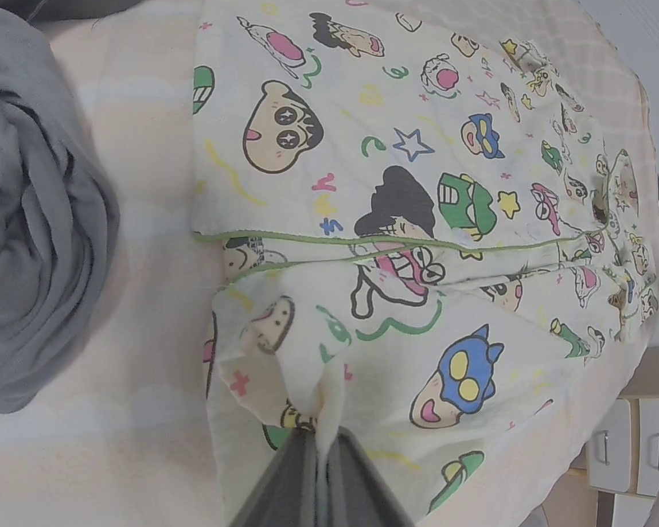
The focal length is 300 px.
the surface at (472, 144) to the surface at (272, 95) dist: 15.3 centimeters
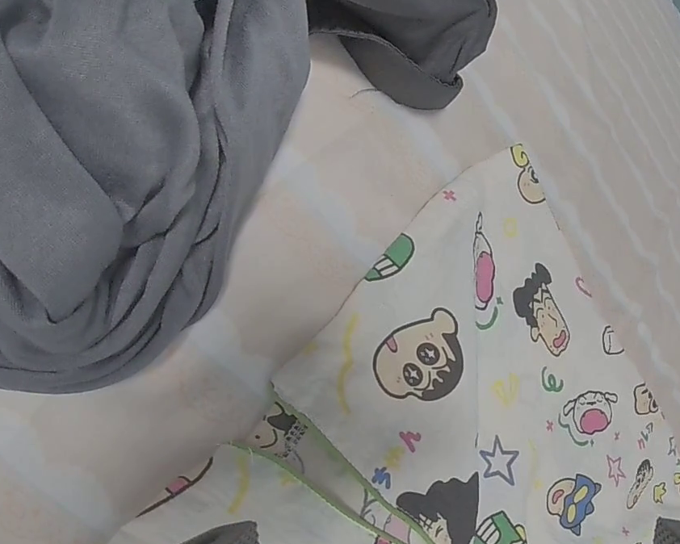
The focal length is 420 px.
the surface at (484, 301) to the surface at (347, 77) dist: 14.3 centimeters
